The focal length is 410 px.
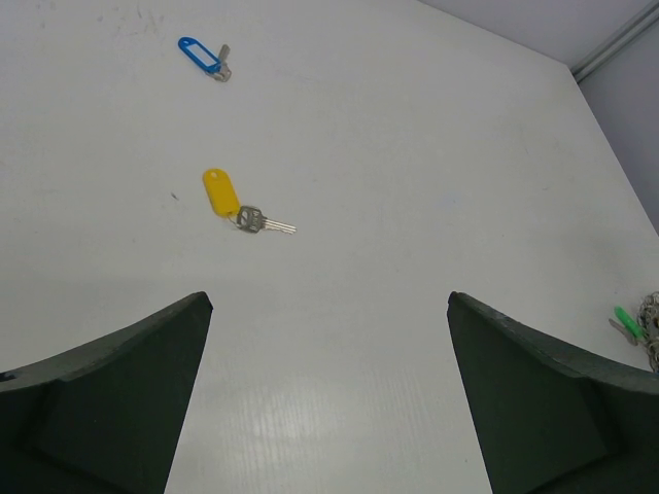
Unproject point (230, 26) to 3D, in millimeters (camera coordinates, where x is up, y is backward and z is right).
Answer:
(247, -436, -111)

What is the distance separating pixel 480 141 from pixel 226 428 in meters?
0.49

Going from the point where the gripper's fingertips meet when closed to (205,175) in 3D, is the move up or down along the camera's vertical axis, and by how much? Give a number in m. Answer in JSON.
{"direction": "up", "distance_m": 0.083}

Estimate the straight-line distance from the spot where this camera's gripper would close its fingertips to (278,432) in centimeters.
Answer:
17.7

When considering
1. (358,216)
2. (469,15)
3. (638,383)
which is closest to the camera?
(638,383)

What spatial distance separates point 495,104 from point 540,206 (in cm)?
18.6

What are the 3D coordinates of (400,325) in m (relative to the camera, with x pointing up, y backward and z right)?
(-0.066, -0.370, 0.062)

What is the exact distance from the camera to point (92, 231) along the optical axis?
28.4 centimetres

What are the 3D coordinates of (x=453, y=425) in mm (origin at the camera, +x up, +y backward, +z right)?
(-151, -352, 106)

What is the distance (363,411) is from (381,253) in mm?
149

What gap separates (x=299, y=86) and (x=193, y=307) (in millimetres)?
372

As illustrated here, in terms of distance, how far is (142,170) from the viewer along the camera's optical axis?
0.32 meters

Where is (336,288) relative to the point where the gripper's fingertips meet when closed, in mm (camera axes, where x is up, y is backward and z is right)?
(-14, -206, 5)

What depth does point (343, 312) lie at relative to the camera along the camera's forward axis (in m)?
0.35

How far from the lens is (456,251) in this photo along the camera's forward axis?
44.7cm

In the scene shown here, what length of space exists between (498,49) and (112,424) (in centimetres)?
84.0

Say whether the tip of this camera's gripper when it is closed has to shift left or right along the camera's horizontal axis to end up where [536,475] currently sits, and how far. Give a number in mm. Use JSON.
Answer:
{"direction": "right", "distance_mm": 46}

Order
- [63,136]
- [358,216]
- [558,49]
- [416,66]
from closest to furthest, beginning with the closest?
1. [63,136]
2. [358,216]
3. [416,66]
4. [558,49]

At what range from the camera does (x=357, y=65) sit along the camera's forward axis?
511mm

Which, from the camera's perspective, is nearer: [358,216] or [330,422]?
[330,422]

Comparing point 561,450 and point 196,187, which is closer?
point 561,450

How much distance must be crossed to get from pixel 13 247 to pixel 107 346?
228 mm

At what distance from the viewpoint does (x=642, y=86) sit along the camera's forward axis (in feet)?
2.60

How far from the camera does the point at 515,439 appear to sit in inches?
3.76

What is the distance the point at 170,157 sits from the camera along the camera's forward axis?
336mm

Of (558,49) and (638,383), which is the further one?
(558,49)

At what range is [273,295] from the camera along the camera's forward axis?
0.33 metres
